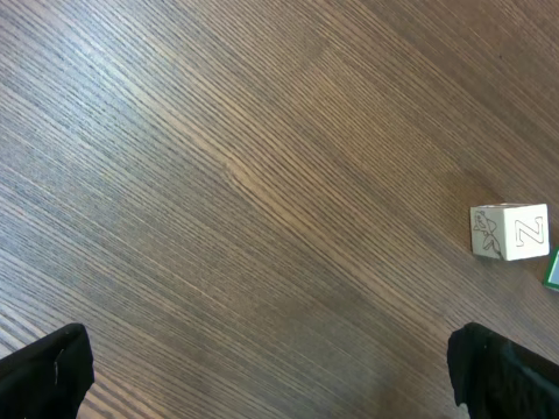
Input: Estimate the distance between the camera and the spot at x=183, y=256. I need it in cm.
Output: 20.6
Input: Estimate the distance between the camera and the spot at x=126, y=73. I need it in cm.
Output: 19.8
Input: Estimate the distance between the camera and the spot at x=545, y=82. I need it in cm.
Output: 24.9
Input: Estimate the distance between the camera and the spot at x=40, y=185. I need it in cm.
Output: 19.1
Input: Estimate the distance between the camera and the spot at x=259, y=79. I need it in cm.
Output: 21.2
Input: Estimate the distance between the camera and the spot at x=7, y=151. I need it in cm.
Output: 18.8
